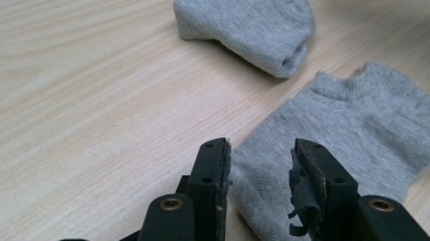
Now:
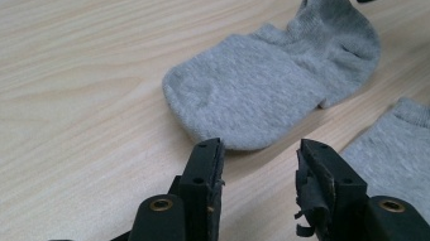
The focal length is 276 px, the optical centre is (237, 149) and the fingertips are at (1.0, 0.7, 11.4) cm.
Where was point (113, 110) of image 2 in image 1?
[4, 104]
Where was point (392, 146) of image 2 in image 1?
[305, 121]
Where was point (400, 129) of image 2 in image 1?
[316, 103]
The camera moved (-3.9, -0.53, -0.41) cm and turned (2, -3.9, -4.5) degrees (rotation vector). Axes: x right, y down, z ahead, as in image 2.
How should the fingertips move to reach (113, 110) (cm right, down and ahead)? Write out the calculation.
Same point in image 1: (4, 104)
Lens distortion: small
Without the rotation = (4, 104) rotated by (-2, 3.9, 4.5) degrees = (39, 100)
Disparity in x = 39 - 113 = -74 px
Pixels from centre = 39 - 237 = -198 px
Depth = (focal length * move right - pixels from centre * move ahead) / disparity = (276 * (-3.9) - (-198) * (-0.41)) / (-74) = (-1076.4 - 81.18) / (-74) = -1157.58 / (-74) = 15.6 cm
Right of the camera = (x - centre x) * depth / focal length = (113 - 237) * 15.6 / 276 = -7.0 cm
Down from the camera = (y - centre y) * depth / focal length = (110 - 149) * 15.6 / 276 = -2.2 cm
Offset = (right, down, depth) - fingertips = (-7.0, -2.2, 15.6) - (1.0, 0.7, 11.4) = (-8.0, -2.9, 4.2) cm
Would closing now pinch that exact spot? no
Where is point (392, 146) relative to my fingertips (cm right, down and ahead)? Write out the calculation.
Same point in image 1: (305, 121)
Lens distortion: small
Without the rotation = (305, 121) rotated by (-2, 3.9, 4.5) degrees = (327, 136)
Disparity in x = 327 - 392 = -65 px
Pixels from centre = 327 - 237 = 90 px
Depth = (focal length * move right - pixels from centre * move ahead) / disparity = (276 * (-3.9) - 90 * (-0.41)) / (-65) = (-1076.4 - (-36.9)) / (-65) = -1039.5 / (-65) = 16.0 cm
Right of the camera = (x - centre x) * depth / focal length = (392 - 237) * 16.0 / 276 = 9.0 cm
Down from the camera = (y - centre y) * depth / focal length = (146 - 149) * 16.0 / 276 = -0.2 cm
Offset = (right, down, depth) - fingertips = (9.0, -0.2, 16.0) - (1.0, 0.7, 11.4) = (8.0, -0.9, 4.6) cm
Would closing now pinch that exact spot? no
